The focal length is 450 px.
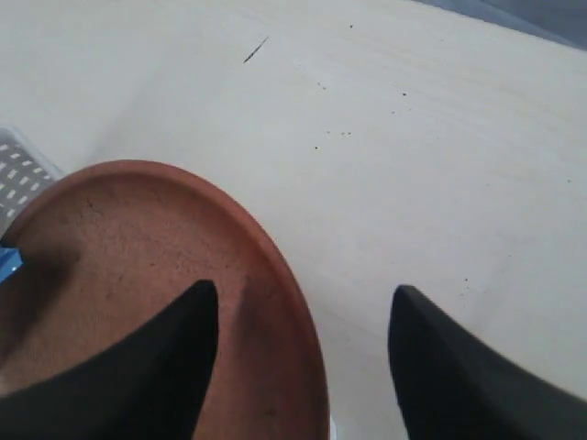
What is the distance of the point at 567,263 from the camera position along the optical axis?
8.33 inches

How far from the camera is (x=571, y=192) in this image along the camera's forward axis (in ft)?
0.72

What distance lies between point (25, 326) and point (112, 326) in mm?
35

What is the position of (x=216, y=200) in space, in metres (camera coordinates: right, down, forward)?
(-0.022, -0.001, 0.132)

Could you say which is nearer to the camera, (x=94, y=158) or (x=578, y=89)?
(x=578, y=89)

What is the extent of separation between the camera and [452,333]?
91mm

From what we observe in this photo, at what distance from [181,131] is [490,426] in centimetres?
25.1

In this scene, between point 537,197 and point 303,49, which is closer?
point 537,197

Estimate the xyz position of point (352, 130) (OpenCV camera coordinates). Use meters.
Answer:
(0.034, -0.041, 0.256)

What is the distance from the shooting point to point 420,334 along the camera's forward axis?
0.10m

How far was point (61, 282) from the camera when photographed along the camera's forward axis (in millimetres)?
156

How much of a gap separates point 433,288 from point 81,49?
0.930 feet

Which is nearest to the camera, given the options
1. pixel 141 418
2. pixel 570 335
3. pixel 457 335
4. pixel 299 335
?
pixel 141 418

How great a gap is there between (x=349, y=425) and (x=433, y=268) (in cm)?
8.4

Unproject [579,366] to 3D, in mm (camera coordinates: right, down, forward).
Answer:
(125, 72, 198)

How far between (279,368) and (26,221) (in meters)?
0.10

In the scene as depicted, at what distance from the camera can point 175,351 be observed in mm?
85

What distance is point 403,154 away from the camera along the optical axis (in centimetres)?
24.5

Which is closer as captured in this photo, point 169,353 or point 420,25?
point 169,353

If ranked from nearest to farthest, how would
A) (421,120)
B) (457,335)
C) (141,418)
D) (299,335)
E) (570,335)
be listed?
(141,418), (457,335), (299,335), (570,335), (421,120)

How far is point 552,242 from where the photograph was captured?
216mm

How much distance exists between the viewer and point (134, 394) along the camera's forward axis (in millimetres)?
65

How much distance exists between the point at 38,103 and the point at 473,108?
283mm
